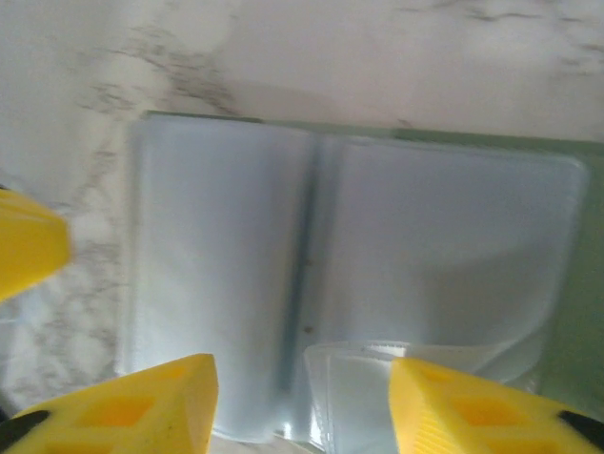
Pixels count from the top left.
So how far away from us is the spot at pixel (154, 231) in this picture? (Unit: inches) Number only.
Answer: 5
What is the range offset of the spot at pixel (109, 311) behind the spot at pixel (364, 268)? (Unit: inches) Number only.
Answer: 3
How far from the camera would you say the spot at pixel (211, 172) is? (Unit: inches) Number only.
Answer: 4
Find the depth of the spot at pixel (267, 192). (Unit: inches) Number only.
Answer: 4
Distance of the spot at pixel (438, 351) from the lens? (Unit: inches) Number only.
Answer: 4
In this picture, how far from the camera is the spot at pixel (553, 354)? (Unit: inches) Number only.
Answer: 3
If you stretched a string from the spot at pixel (553, 354) straight to the spot at pixel (364, 268), how long would it be? (Unit: inches) Number only.
Answer: 2
